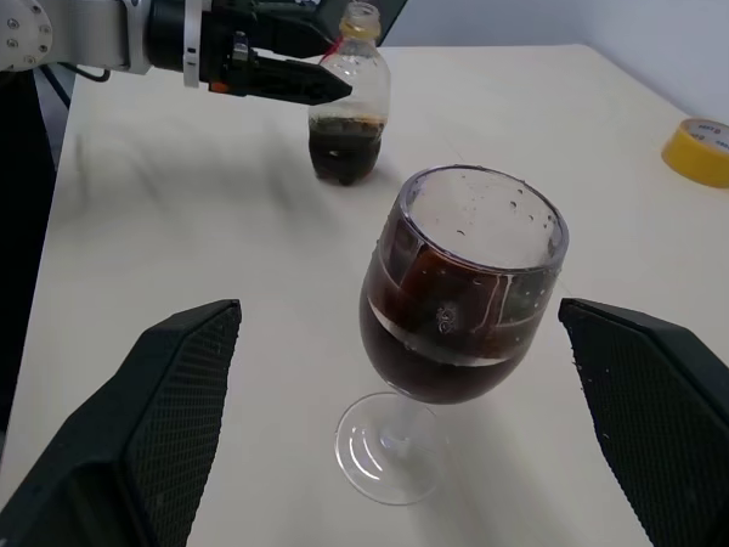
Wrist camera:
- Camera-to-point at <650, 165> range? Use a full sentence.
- The camera sees the point at <650, 165> at a depth of 21.8 in.
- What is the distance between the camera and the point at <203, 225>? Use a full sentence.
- The point at <203, 225> is at a depth of 15.4 in.
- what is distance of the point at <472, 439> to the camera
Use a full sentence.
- The range from the camera to the point at <472, 439> is 11.5 in.
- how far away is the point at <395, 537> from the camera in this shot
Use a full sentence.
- In camera coordinates, the point at <395, 537> has a depth of 9.8 in.
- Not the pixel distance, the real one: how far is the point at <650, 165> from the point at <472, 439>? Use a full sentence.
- The segment joining the point at <650, 165> and the point at <472, 439> has a length of 17.1 in.
